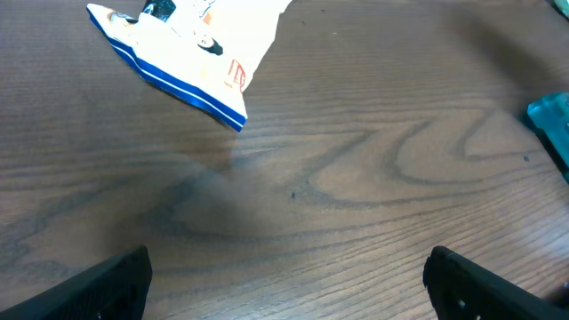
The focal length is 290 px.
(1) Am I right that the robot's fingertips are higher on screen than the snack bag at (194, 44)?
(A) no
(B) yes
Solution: (A)
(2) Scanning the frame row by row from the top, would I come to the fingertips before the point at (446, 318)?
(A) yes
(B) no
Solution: (A)
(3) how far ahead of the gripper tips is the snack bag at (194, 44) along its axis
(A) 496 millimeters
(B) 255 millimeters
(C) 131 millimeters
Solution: (C)
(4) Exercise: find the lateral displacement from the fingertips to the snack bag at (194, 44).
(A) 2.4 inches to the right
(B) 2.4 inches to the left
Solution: (B)
